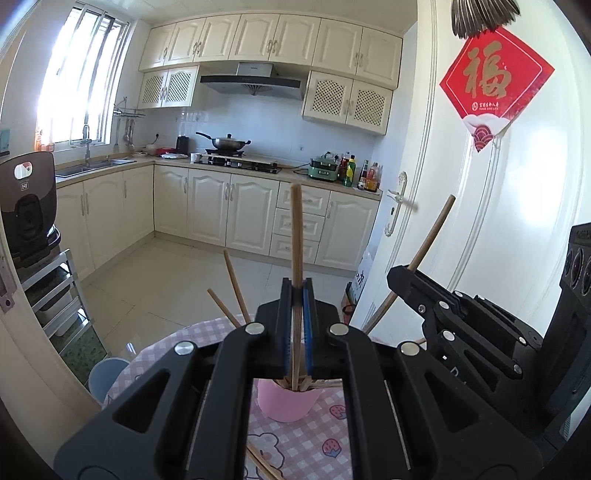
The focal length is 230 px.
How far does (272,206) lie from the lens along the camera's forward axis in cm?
179.7

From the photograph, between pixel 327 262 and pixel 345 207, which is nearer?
pixel 345 207

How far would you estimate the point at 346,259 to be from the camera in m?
1.913

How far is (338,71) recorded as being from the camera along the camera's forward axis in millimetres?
1527

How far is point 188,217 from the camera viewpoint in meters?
1.878

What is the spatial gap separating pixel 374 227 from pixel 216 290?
1.278 metres

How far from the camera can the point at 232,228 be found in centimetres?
188.6

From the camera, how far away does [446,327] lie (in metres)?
0.087

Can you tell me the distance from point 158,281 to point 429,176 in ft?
5.571

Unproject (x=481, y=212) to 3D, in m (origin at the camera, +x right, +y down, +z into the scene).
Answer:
(0.418, -0.034, 0.391)

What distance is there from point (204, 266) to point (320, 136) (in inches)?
62.17

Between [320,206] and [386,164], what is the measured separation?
2.126 feet

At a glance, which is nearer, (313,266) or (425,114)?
(425,114)

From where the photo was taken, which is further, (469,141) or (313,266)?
(313,266)

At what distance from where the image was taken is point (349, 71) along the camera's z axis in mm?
1512

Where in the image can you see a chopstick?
[296,236]

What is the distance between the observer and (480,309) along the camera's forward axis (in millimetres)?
103

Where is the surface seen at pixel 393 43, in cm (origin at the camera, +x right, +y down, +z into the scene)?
(83.4, -159.9, 136.3)
